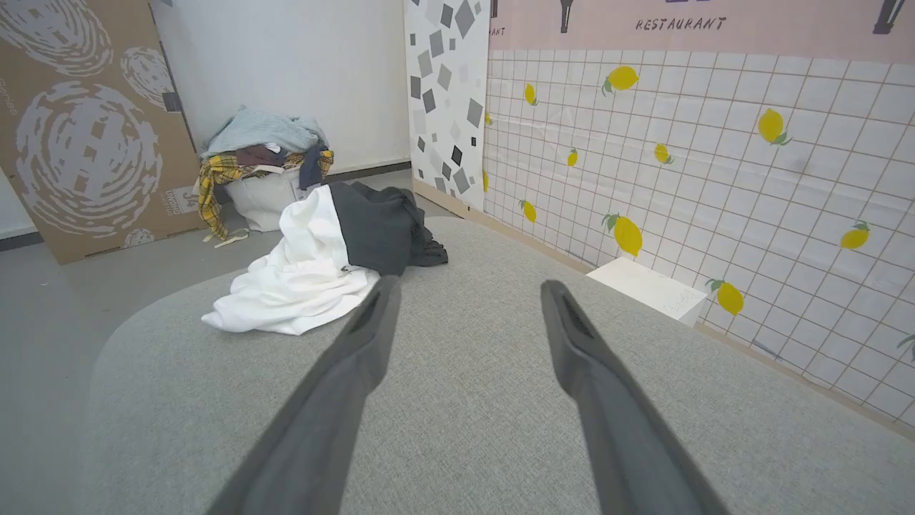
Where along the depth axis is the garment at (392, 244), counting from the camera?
39.6 centimeters
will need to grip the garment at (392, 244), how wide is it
9.4 centimeters
